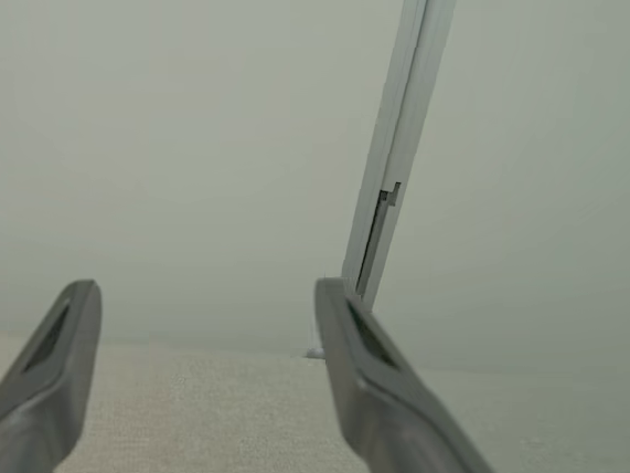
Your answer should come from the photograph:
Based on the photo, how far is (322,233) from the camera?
0.77m

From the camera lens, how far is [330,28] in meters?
0.69

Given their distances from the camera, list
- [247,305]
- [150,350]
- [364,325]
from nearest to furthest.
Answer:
[364,325] < [150,350] < [247,305]

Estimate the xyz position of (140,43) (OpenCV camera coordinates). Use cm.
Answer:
(-20.7, -23.2, 62.1)

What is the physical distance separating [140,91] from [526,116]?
0.53m

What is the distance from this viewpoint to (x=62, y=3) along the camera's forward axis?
57.9cm

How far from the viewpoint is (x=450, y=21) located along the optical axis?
2.416 feet

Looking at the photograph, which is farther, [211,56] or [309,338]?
[309,338]

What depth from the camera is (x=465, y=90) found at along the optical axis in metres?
0.77

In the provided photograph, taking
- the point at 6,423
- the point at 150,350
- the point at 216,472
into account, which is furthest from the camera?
the point at 150,350

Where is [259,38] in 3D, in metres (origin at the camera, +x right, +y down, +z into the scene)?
(-0.068, -0.245, 0.662)

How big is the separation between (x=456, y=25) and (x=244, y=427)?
1.932 feet

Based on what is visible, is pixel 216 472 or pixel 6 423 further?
pixel 216 472

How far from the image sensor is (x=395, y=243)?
2.707 feet

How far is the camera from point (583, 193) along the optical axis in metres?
0.87

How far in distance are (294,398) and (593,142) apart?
24.95 inches

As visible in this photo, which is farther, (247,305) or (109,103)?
(247,305)

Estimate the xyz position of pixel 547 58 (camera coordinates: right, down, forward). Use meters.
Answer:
(0.311, -0.242, 0.787)

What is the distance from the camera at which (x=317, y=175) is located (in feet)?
2.44

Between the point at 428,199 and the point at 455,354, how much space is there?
0.27 m

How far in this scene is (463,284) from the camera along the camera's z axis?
87.6 centimetres

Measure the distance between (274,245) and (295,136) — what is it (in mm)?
153

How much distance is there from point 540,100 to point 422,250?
262mm
